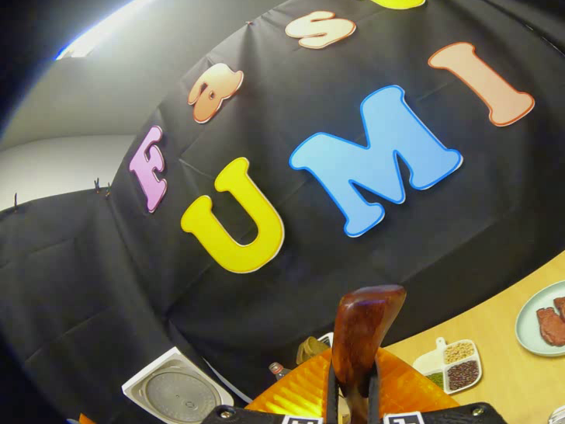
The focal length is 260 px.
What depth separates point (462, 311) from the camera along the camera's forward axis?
50.2cm

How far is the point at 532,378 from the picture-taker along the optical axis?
6.05 inches

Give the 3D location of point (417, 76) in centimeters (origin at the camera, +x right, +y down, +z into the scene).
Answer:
(31.6, -42.9, 50.7)

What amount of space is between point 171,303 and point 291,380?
3.533 ft

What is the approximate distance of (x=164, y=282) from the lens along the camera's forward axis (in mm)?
976

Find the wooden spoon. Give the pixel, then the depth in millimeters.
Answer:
(359, 346), 83 millimeters

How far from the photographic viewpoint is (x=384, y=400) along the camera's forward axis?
0.07 meters

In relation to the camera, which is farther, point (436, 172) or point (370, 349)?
point (436, 172)

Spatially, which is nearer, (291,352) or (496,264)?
(496,264)

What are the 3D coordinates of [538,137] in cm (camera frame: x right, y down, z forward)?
(61.4, -25.8, 35.8)

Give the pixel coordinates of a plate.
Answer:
(563, 317)

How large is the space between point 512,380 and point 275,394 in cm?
46.1

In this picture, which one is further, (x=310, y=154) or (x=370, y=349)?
(x=310, y=154)

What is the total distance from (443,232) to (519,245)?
0.744 ft

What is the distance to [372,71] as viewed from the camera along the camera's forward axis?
563mm

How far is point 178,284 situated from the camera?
929 mm

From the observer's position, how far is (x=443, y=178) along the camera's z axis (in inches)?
20.22

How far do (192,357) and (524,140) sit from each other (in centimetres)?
150.1

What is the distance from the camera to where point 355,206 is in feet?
2.05
